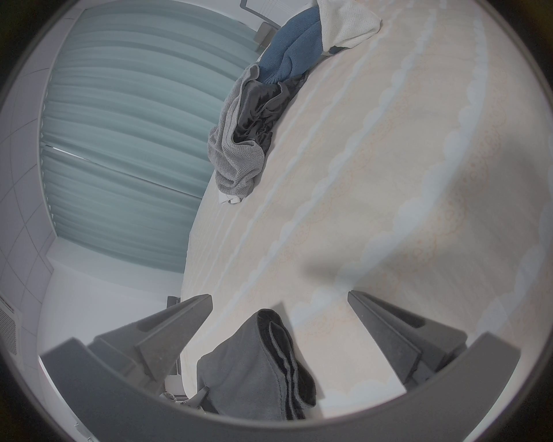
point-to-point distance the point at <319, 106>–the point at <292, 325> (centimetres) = 26.4
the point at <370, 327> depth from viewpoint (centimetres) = 6.0
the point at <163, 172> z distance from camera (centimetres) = 123.7
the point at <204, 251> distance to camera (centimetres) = 51.1
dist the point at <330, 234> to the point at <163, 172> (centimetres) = 170.1
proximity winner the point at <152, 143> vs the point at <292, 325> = point at <292, 325>
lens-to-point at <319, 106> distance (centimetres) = 17.1
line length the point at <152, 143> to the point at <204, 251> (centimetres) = 131.3
